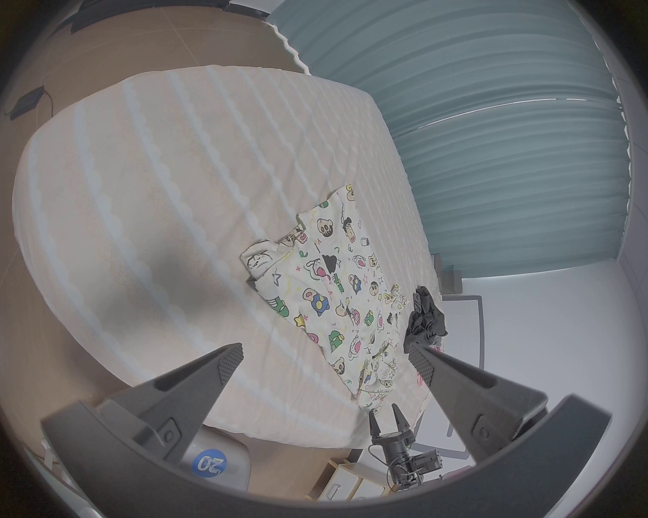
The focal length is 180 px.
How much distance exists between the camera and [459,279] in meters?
1.732

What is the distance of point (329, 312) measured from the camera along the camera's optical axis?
297mm

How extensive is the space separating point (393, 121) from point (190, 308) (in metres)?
1.626

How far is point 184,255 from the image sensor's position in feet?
0.557

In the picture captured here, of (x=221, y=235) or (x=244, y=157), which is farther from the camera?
(x=244, y=157)

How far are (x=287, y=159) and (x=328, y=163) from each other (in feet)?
0.447

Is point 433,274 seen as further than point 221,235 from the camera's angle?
Yes

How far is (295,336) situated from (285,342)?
0.022m

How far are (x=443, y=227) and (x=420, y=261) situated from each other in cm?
77.2

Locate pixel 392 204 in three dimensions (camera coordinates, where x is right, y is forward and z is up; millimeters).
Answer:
(310, 755, 248)

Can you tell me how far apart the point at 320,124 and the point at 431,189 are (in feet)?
4.427

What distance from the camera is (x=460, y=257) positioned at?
64.30 inches

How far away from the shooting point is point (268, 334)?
0.784 ft

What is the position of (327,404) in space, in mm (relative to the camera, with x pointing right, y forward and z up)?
(6, 309, -306)

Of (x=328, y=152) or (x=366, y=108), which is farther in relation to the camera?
(x=366, y=108)

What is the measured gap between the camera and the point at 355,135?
0.559 m

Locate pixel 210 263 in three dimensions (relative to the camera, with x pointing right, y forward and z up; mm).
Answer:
(-136, 193, -6)

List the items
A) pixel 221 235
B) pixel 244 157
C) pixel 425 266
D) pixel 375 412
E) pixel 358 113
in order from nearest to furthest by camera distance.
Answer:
pixel 221 235, pixel 244 157, pixel 375 412, pixel 358 113, pixel 425 266

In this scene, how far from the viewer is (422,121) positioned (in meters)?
1.012

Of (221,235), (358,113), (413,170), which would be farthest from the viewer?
(413,170)

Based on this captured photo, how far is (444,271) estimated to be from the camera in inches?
73.66

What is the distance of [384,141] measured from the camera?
836 mm

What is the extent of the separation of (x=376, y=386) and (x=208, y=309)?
46.7cm
